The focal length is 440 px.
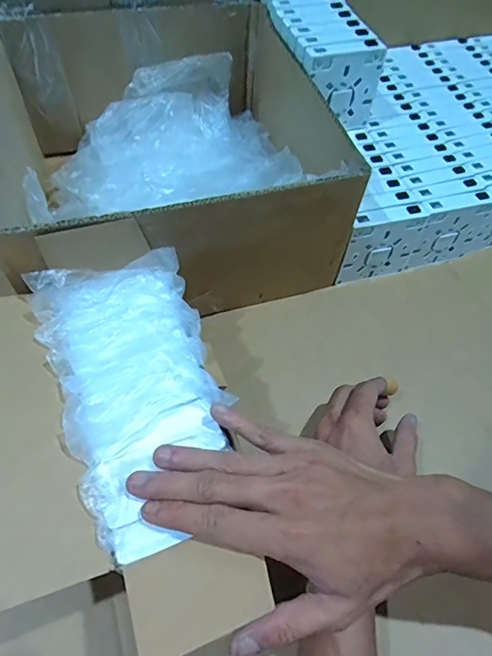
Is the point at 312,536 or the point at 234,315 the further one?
the point at 234,315

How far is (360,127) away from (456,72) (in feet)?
0.724

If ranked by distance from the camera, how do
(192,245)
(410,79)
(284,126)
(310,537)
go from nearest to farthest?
(310,537) → (192,245) → (284,126) → (410,79)

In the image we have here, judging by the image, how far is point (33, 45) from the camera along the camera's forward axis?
1.631 feet

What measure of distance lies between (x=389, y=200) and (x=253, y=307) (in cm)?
17.9

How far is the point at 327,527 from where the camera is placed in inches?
9.50

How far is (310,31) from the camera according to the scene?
1.543 feet

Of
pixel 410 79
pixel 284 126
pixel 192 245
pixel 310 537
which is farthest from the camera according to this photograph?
pixel 410 79

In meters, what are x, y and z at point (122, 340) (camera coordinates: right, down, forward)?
(-0.090, 0.010, 0.327)

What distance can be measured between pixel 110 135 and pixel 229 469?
1.535ft

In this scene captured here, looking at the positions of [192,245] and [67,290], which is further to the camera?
[192,245]

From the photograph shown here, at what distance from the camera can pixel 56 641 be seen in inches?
11.92

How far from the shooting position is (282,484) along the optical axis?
254mm

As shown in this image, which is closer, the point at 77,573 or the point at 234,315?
the point at 77,573

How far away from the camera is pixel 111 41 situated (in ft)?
1.710

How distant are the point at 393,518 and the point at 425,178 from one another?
0.376 metres

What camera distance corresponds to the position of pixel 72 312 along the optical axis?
0.332 metres

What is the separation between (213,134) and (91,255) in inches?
10.05

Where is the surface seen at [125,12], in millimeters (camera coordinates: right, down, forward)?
(-132, -348, 505)

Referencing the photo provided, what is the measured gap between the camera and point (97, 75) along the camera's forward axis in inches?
21.26

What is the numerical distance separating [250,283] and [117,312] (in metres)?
0.161

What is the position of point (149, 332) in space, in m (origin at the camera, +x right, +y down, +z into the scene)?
(-0.071, 0.004, 0.333)

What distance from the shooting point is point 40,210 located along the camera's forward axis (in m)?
0.440
